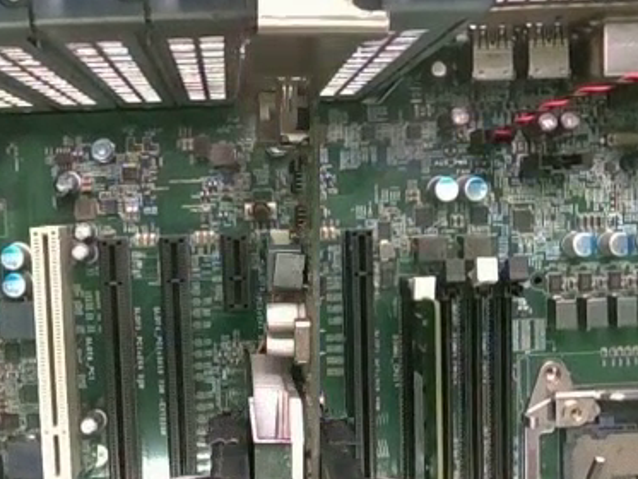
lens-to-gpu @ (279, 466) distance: 134 millimeters
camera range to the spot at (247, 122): 227 millimeters
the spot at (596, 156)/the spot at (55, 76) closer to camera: the spot at (55, 76)
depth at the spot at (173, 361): 222 millimeters
